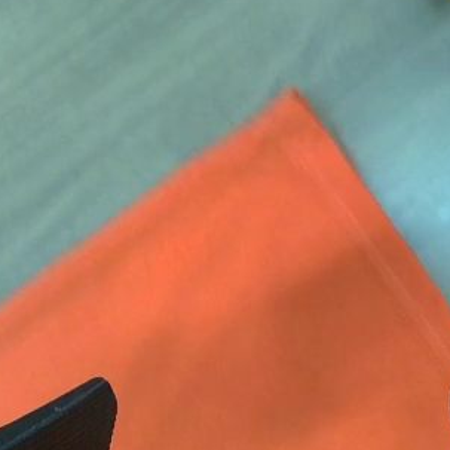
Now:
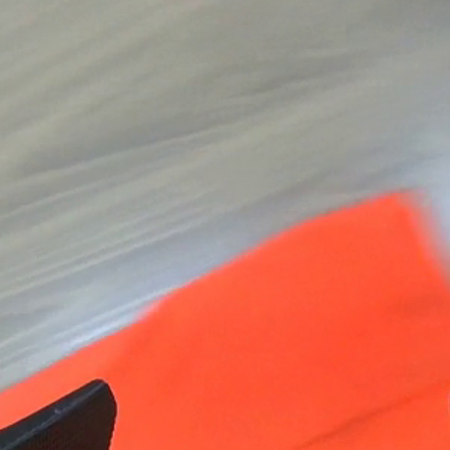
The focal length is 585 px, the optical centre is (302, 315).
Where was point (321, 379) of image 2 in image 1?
out of view
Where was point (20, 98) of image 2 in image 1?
out of view
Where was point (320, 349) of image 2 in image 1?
out of view
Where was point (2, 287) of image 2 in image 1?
out of view
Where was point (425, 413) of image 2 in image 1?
out of view
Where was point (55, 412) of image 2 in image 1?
on the gripper
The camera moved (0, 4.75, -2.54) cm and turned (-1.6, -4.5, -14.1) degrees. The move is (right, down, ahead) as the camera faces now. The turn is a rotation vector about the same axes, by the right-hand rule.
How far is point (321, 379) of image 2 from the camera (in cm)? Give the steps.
Match in image 1: out of view, so can't triangulate
Depth by eye ~ 27.3 cm
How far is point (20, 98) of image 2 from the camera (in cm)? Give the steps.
Match in image 1: out of view, so can't triangulate
Depth by eye ~ 29.5 cm
